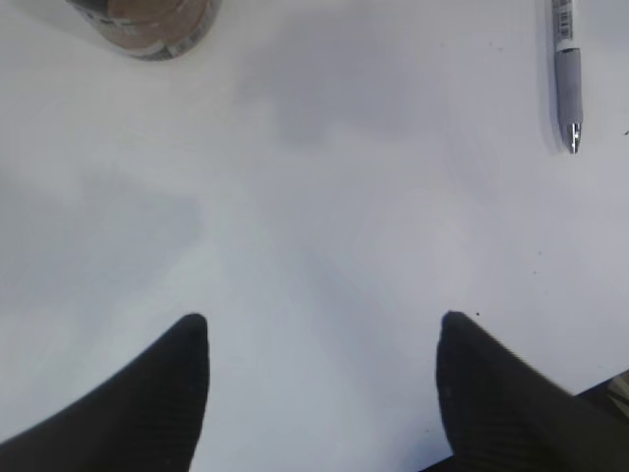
<question>left or right of the jaws: the bottle @ (151, 29)
(1) right (2) left</question>
<answer>2</answer>
<question>Tell me how far into the scene the bottle @ (151, 29) sits, measured from the camera.
(1) 8 inches (2) 16 inches</question>
<answer>1</answer>
